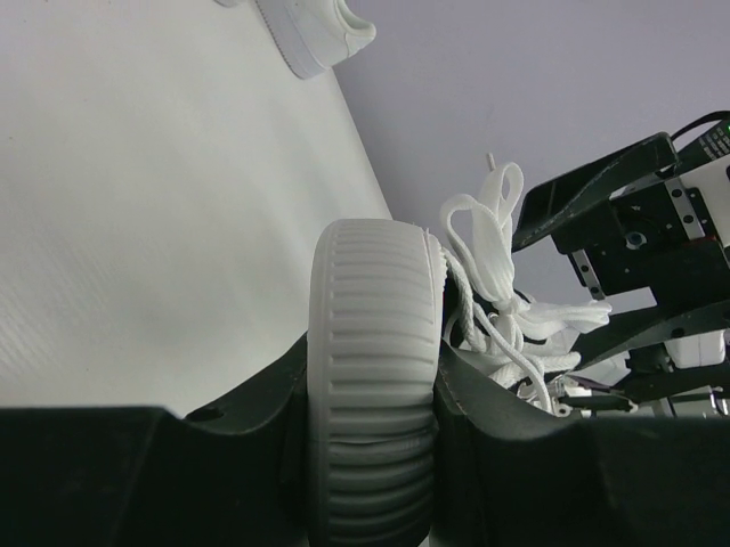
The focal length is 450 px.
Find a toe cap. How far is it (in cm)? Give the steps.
Position in the image: (370, 343)
Edges: (307, 380), (432, 387)
Span in the image = √((432 - 307)² + (387 - 380)²) = 125 px
Physical span ≈ 2.6 cm
Depth = focal length · physical span / span in the image = 450 · 2.6 / 125 = 9.4 cm
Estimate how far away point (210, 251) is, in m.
0.384
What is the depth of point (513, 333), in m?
0.165
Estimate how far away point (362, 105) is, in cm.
80.5
